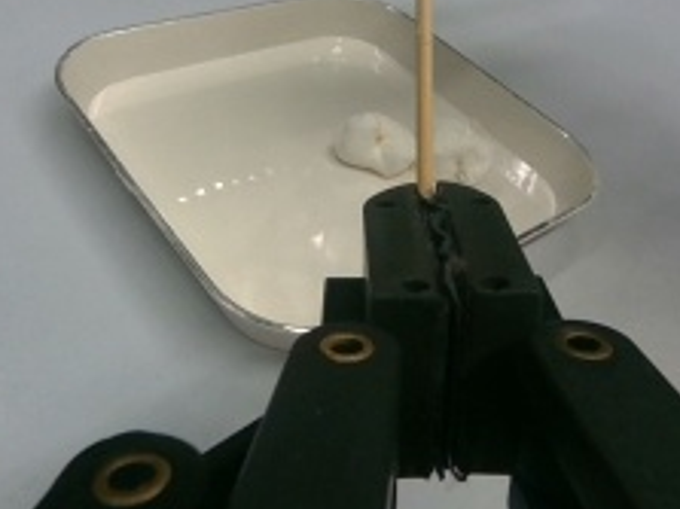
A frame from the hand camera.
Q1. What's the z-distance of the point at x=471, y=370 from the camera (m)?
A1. 0.078 m

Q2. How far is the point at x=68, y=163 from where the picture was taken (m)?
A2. 0.218 m

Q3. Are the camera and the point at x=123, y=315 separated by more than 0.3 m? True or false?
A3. false

